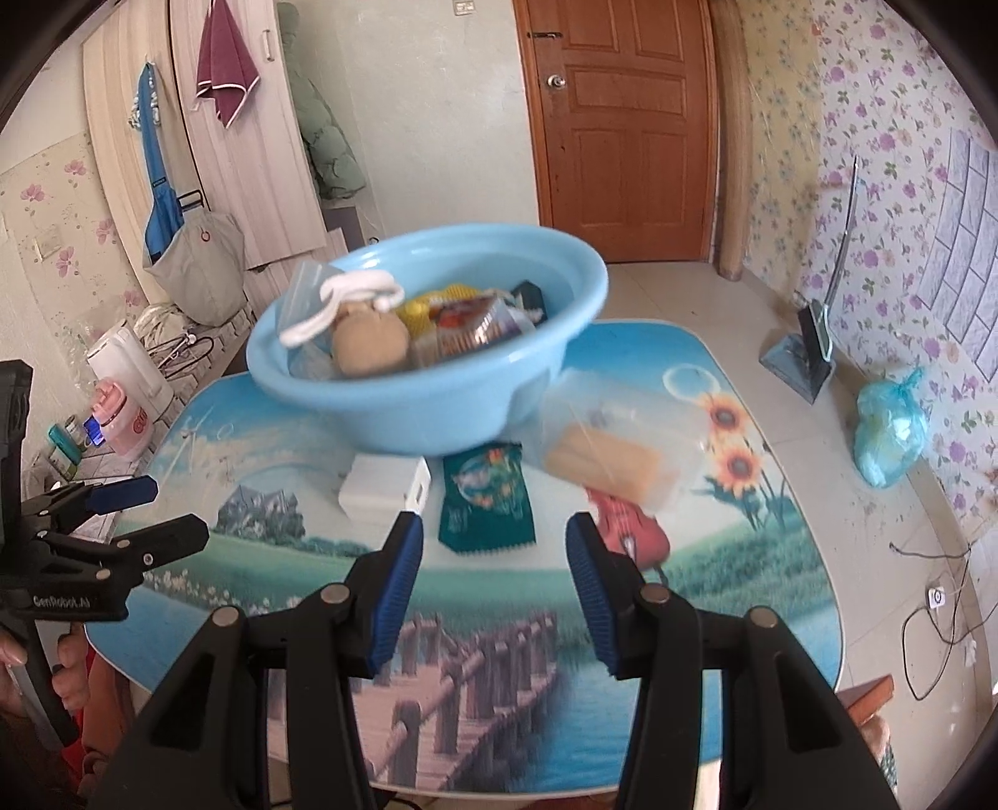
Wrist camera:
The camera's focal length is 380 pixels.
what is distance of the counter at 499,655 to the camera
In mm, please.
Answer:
158mm.
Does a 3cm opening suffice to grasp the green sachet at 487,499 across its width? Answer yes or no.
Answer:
No.
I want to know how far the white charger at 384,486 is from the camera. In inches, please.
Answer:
8.2in.
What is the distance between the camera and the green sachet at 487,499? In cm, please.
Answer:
21.4cm.
